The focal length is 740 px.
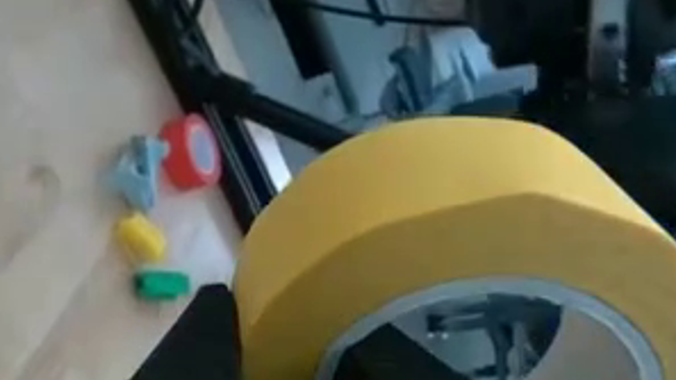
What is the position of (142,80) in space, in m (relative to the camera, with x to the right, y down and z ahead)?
(-0.159, -0.089, 0.583)

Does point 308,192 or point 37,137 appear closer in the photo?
point 308,192

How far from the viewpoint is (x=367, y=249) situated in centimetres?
8.6

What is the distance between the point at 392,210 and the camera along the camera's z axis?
0.286ft

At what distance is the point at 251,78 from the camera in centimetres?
79.1

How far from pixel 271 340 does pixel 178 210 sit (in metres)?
0.514

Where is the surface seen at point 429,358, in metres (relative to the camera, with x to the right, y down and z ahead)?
(0.009, 0.018, 0.084)

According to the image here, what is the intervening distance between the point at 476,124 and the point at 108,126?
1.491 ft

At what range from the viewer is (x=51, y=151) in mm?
447

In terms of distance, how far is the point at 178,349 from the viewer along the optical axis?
0.082m

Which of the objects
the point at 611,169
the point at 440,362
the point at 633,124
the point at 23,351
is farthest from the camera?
the point at 23,351

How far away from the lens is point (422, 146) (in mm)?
98

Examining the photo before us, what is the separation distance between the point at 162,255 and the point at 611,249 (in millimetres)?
484

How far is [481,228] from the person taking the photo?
8.7cm

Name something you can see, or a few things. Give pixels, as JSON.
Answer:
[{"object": "roll", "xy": [492, 340]}]

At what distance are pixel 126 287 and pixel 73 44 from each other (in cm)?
17.7

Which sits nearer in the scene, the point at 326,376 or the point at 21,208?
the point at 326,376

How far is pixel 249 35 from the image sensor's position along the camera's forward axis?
81.8cm
